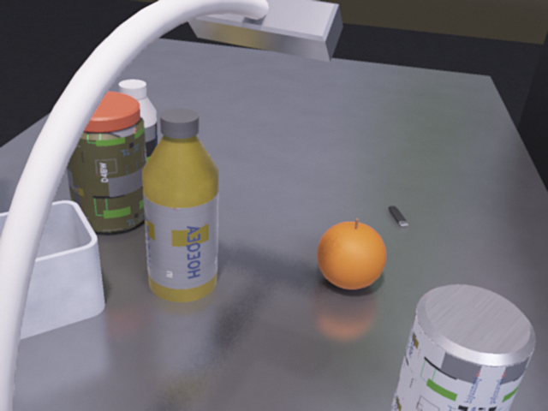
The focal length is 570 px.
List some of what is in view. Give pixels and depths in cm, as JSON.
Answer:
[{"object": "bottle", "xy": [181, 211], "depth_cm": 45.0}, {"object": "plug", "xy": [397, 216], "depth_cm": 63.8}, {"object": "jar", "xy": [110, 166], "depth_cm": 53.9}]

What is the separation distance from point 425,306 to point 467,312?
24mm

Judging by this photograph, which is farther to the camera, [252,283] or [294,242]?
[294,242]

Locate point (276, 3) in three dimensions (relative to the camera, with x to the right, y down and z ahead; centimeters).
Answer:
(0.2, -11.7, 32.9)

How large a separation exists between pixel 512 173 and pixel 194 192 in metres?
0.500

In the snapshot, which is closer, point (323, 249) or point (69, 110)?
point (69, 110)

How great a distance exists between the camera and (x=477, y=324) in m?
0.317

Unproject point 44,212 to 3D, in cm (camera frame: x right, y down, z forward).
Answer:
(-8.0, 0.3, 19.8)

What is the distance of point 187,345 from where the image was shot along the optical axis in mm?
455

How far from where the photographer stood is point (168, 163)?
1.445 ft

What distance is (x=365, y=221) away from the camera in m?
0.634

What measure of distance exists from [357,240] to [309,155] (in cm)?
29.0

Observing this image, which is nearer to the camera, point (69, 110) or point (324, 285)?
point (69, 110)

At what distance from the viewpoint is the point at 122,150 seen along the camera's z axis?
536 mm

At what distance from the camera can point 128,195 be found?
0.564 m

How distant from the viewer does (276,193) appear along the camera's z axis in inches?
26.55

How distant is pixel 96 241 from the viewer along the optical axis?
0.451 metres

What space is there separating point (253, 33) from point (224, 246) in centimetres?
28.3
